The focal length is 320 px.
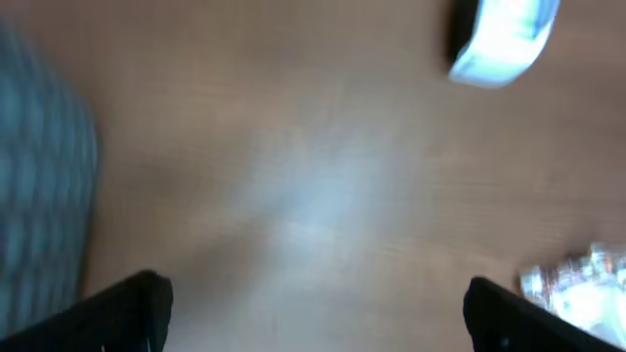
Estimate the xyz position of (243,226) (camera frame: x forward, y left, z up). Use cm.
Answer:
(34.0, 7.7, -5.3)

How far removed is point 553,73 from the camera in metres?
0.448

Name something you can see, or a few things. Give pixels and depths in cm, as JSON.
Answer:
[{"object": "scanner", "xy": [503, 39], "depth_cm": 35.8}, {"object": "snack bag", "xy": [578, 284], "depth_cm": 37.7}]

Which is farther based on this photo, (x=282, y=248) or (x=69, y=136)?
(x=282, y=248)

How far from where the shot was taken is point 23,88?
0.582 ft

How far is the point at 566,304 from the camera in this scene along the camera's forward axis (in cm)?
37.1

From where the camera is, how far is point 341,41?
0.387m

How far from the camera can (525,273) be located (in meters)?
0.403

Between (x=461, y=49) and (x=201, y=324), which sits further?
(x=461, y=49)

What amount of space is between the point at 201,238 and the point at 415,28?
1.201 feet

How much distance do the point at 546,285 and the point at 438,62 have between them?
30.6cm

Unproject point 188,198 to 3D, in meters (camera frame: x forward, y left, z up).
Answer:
(0.333, 0.133, -0.022)

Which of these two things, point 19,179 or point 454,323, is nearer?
point 19,179

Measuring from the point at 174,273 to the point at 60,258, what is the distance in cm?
10.6

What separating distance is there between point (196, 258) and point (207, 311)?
0.055 metres

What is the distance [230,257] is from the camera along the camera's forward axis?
33.4 centimetres

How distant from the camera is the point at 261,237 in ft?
1.125

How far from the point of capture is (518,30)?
359 millimetres
